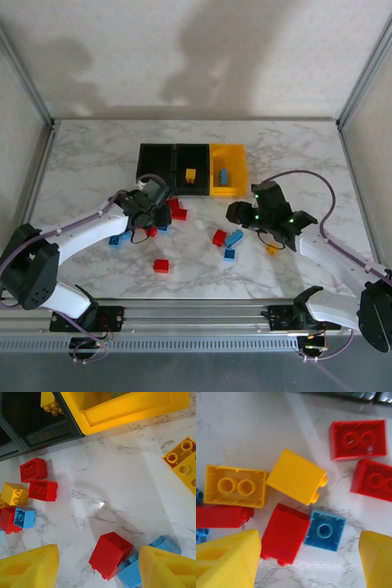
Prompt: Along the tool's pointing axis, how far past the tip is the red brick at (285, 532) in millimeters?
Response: 27 mm.

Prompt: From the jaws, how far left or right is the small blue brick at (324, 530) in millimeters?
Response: Right 13 mm.

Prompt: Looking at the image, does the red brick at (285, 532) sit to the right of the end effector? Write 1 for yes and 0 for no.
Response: 0

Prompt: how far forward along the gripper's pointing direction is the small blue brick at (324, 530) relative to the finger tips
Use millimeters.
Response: 40 mm.

